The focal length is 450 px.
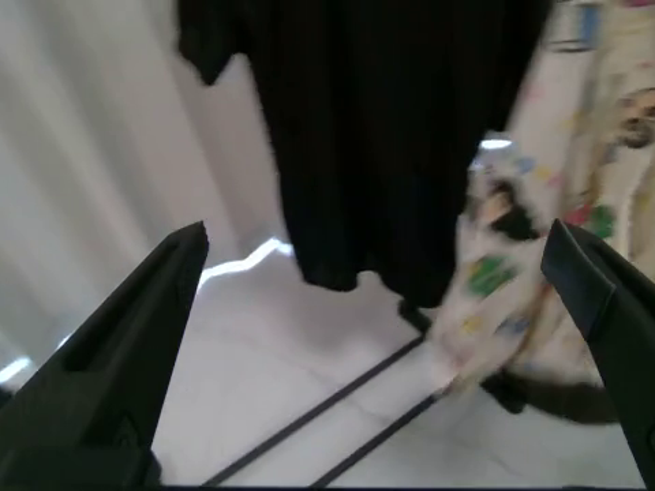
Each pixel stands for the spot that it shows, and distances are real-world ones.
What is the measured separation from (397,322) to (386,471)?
0.389 meters

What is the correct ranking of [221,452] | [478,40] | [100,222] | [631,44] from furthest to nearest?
[100,222], [221,452], [478,40], [631,44]

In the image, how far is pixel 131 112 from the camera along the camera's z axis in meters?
1.058

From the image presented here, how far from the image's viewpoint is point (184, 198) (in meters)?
1.235

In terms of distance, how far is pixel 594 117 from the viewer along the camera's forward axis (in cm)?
45.2

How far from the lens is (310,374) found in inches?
43.12

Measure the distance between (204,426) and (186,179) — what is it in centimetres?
63.1

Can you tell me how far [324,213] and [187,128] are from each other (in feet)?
1.965

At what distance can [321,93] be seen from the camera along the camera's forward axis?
60.3 cm

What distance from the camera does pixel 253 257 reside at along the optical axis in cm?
142.8

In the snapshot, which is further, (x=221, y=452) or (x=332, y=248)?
(x=221, y=452)

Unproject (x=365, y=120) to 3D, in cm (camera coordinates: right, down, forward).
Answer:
(5.2, -17.3, 61.4)

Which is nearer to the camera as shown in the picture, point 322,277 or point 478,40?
point 478,40

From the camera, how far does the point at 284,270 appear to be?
138.9cm

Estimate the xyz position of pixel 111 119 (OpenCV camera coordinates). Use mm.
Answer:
(-502, -294, 1042)

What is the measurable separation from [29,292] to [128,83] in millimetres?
587

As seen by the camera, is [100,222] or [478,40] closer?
[478,40]

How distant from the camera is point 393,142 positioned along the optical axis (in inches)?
24.41

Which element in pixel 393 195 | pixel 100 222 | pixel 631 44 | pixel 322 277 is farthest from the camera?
pixel 100 222

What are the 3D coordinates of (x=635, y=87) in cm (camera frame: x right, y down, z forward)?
(31.5, -16.2, 44.2)

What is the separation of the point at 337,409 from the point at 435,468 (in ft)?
0.807

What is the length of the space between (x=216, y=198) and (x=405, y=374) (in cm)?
70.7

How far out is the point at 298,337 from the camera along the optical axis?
3.912ft
